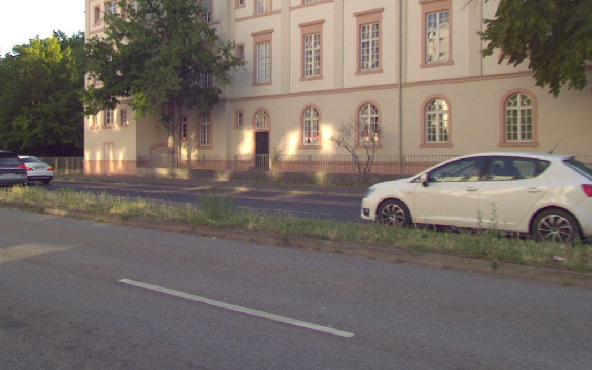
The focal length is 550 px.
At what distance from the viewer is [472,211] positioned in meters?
9.21

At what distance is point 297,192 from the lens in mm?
23187

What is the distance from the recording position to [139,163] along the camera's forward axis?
34.0 meters

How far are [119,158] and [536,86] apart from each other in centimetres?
2402

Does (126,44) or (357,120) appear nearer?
(357,120)

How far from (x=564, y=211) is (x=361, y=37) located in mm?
22438

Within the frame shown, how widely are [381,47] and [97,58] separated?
54.4 feet

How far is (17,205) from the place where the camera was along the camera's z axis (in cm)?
1353

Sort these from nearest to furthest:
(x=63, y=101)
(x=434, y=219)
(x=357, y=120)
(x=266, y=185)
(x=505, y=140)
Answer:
(x=434, y=219) < (x=505, y=140) < (x=266, y=185) < (x=357, y=120) < (x=63, y=101)

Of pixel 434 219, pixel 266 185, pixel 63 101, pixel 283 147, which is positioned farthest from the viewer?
pixel 63 101

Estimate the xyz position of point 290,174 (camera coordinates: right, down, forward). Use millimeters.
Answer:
(-388, -604, 32138)

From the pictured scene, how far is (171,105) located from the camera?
3270 cm

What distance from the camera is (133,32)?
3063 cm

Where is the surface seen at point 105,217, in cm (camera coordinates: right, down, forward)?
(-398, 67, 1123)

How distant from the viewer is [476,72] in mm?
25995

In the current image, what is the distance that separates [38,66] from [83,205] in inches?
1307

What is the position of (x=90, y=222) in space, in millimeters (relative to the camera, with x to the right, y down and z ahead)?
(-4368, 789, 11368)

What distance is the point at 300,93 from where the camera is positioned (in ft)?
104

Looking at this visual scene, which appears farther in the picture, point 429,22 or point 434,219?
point 429,22

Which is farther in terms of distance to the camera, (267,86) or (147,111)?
(267,86)

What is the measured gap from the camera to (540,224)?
8.71 metres

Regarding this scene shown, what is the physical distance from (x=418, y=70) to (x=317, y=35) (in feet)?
21.0

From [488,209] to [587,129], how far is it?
56.3 ft
